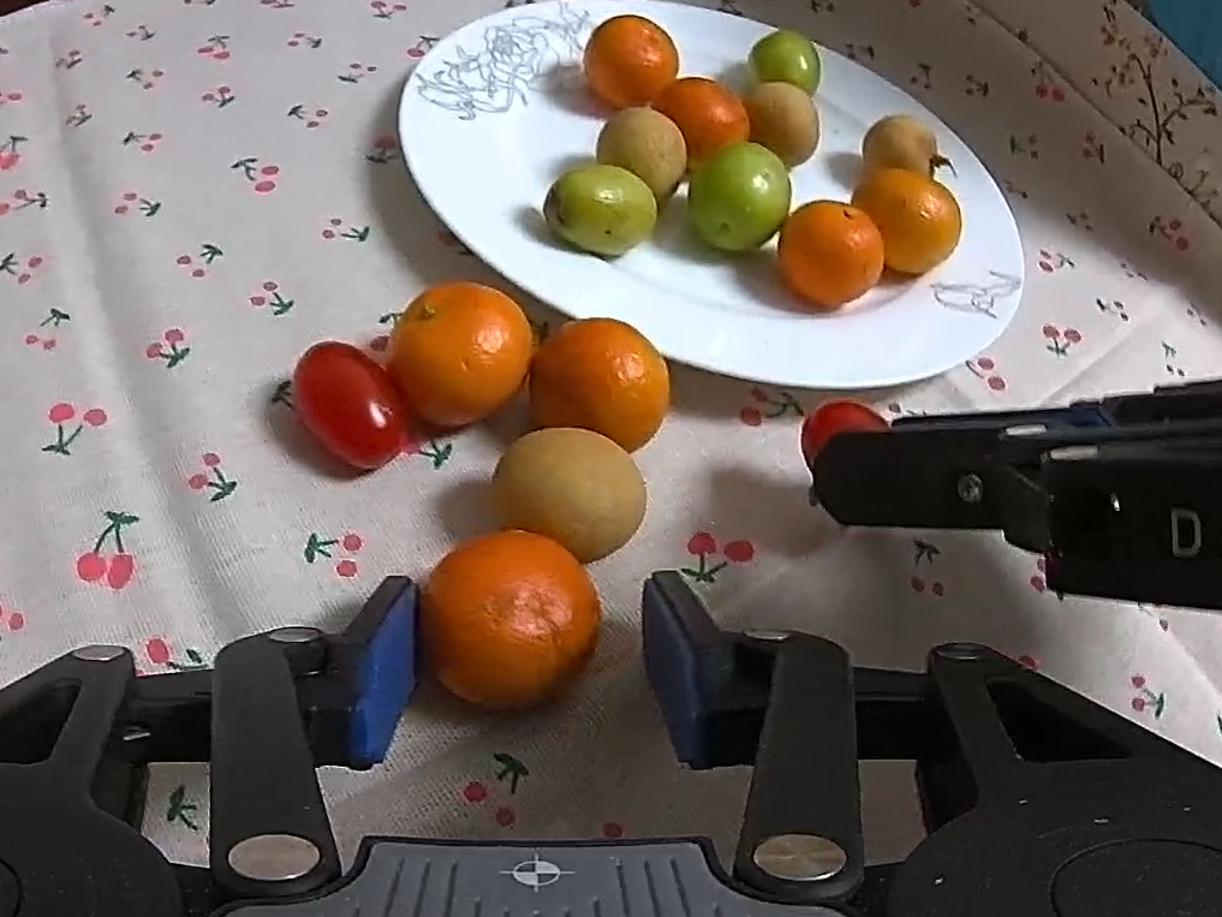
Input: Looking at a transparency of this image from the side where it reads correctly, is the cherry tomato near (352, 406) to the right or left?
Output: Left.
Input: In the camera image, which way does the gripper travel when it goes straight from the tan round fruit near (568, 490) over to the cherry tomato near (352, 406): left or right?
Output: Left.
